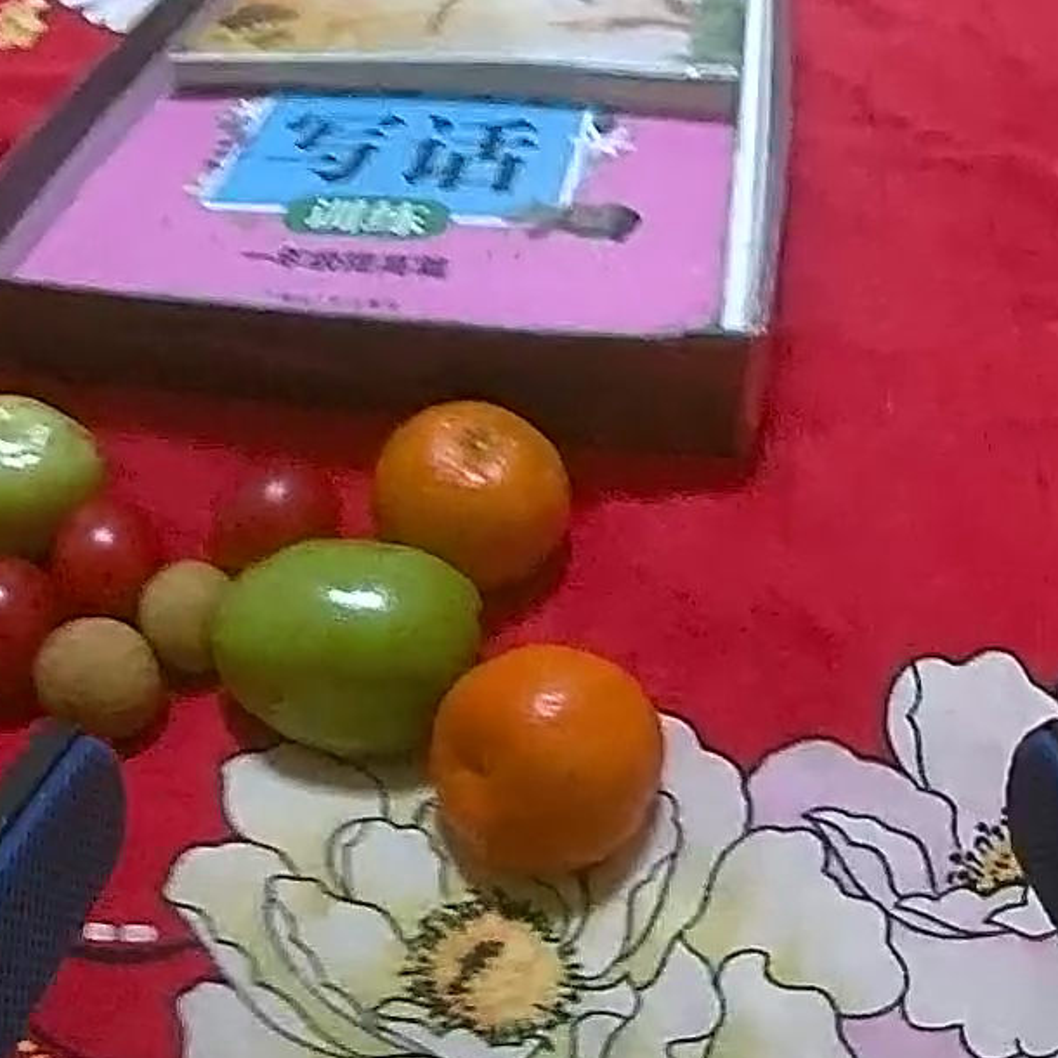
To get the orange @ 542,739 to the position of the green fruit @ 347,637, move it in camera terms 3.7 centimeters left, 1.3 centimeters up and 1.9 centimeters forward.
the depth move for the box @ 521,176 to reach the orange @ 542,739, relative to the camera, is closer
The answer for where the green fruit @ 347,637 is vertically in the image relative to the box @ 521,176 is down.
